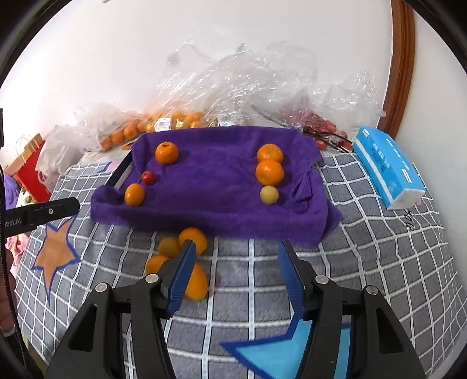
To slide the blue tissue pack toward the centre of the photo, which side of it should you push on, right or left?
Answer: right
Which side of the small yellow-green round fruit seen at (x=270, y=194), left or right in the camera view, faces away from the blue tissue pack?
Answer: left
